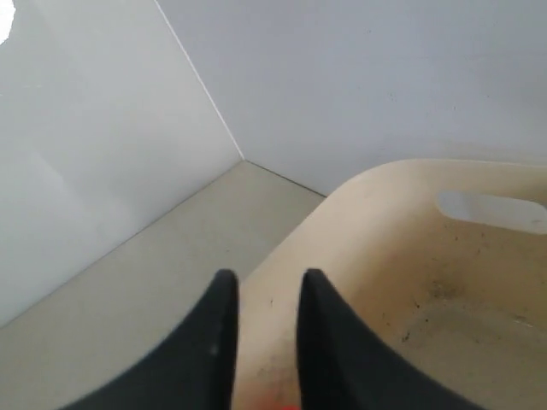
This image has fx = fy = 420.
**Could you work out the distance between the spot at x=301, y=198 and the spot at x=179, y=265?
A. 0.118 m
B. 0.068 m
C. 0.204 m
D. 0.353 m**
C

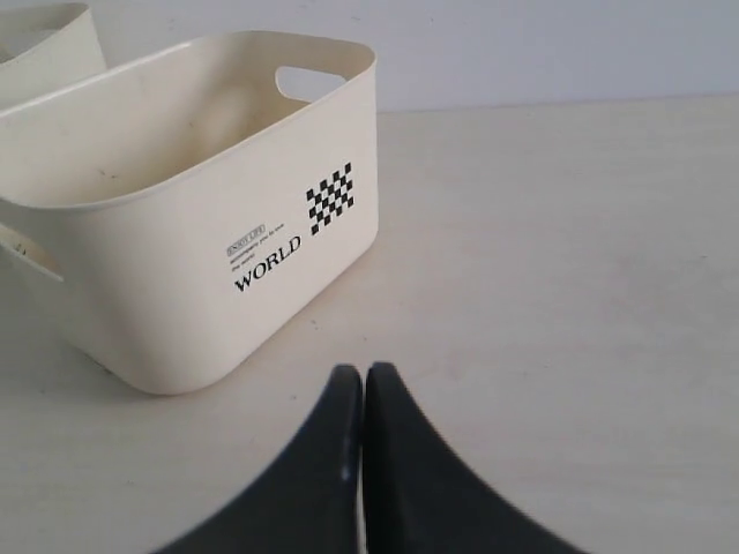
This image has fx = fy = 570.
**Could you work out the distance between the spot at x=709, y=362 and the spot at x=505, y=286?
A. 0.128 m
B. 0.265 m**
A

